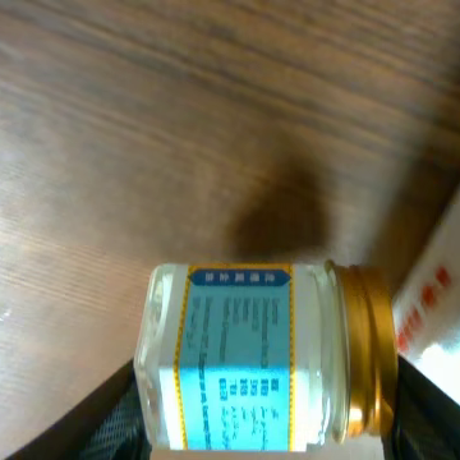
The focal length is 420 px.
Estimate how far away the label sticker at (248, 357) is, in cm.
7.5
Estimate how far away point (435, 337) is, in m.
0.102
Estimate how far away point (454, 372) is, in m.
0.103
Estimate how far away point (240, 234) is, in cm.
12.1
